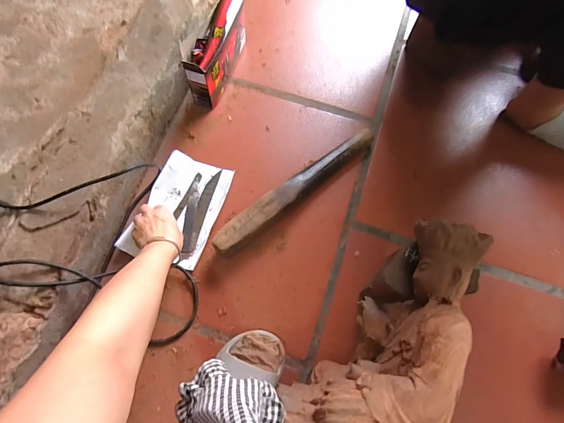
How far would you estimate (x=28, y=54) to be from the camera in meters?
0.720

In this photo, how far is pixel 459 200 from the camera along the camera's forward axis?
2.115 feet

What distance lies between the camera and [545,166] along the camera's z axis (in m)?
0.687

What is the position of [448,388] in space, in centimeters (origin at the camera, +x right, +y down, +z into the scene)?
(16.7, 17.7, 31.7)

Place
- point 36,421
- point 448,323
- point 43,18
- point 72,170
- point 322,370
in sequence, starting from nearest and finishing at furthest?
point 36,421 → point 448,323 → point 322,370 → point 72,170 → point 43,18

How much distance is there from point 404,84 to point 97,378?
2.632 ft

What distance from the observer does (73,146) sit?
0.559m

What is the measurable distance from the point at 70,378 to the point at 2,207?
18.35 inches

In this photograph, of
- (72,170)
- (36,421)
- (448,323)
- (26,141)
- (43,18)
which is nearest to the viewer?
(36,421)

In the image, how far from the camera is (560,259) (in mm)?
611

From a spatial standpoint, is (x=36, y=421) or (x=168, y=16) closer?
(x=36, y=421)

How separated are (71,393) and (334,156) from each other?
0.541 meters

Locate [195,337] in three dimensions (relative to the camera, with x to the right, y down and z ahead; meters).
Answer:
(-0.144, 0.211, 0.532)

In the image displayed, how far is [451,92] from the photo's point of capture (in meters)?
0.739

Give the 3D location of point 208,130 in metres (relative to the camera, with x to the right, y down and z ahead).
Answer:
(-0.160, -0.176, 0.692)

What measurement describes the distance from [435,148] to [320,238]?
0.339 meters

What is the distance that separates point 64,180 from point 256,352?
1.385ft

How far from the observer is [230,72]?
0.737 metres

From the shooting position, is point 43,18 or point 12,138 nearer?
point 12,138

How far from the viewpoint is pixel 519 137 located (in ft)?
2.251

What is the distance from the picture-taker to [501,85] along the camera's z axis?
2.473ft

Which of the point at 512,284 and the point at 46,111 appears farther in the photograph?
the point at 46,111

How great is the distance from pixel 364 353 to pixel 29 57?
0.916 m
